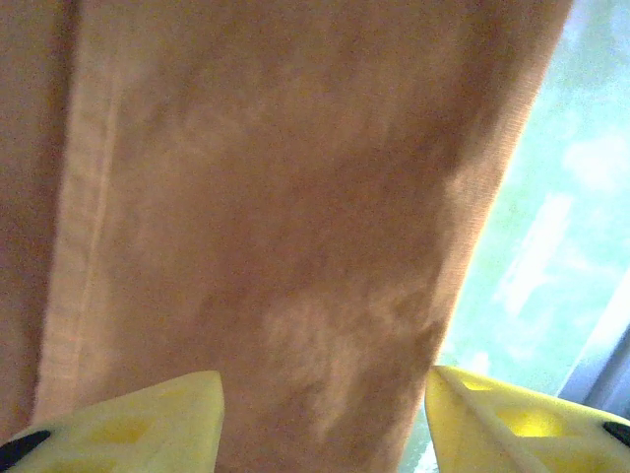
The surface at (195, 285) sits 17.2 centimeters from the camera.
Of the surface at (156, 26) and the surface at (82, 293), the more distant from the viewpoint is the surface at (82, 293).
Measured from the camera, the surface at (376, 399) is 16.4 centimeters away.
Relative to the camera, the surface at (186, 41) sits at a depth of 14.9 centimeters.
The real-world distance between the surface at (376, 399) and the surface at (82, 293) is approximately 14.8 centimeters.
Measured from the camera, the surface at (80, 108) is 16.5 centimeters away.
